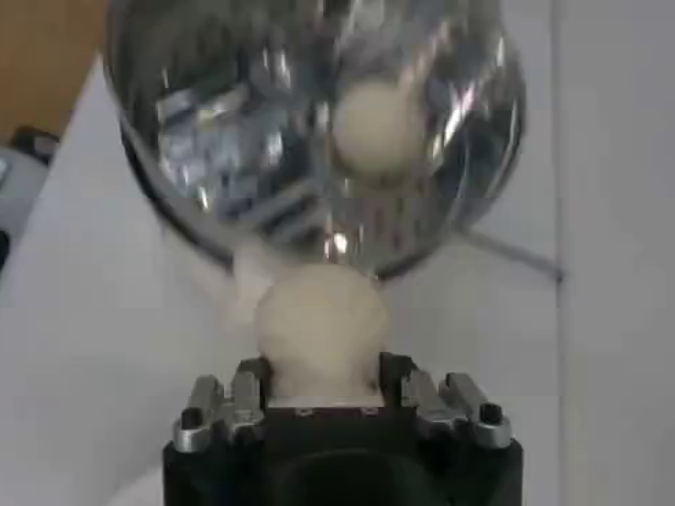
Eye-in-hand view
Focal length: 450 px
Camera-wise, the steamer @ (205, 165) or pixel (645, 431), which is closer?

The steamer @ (205, 165) is nearer.

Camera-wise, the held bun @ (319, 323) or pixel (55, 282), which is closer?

The held bun @ (319, 323) is nearer.

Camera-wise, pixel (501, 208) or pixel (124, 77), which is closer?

Pixel (124, 77) is nearer.

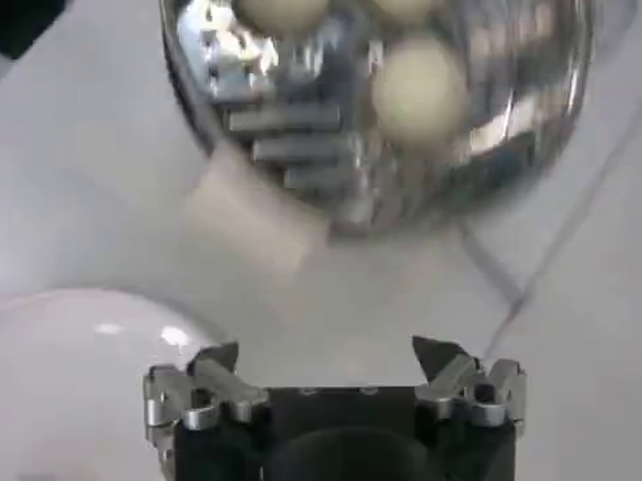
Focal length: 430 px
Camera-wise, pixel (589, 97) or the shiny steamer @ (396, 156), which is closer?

The shiny steamer @ (396, 156) is nearer.

